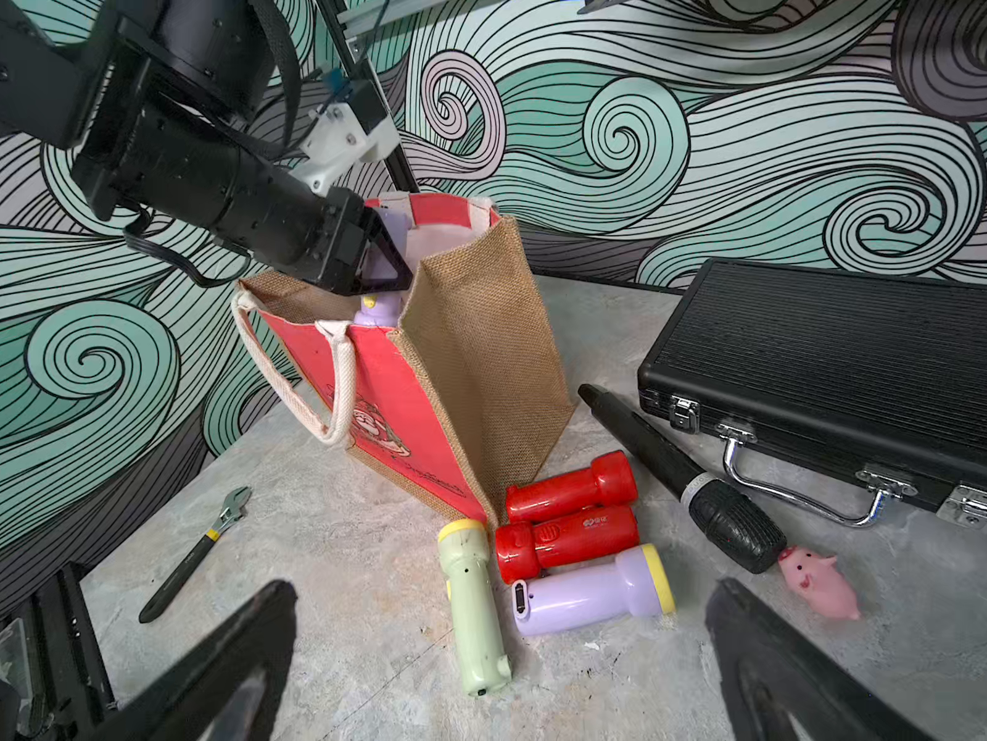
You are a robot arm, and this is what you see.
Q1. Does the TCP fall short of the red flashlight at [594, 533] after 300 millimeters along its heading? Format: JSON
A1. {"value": false}

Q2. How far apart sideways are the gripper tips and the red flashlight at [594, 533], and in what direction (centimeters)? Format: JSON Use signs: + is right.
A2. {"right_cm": 8.6}

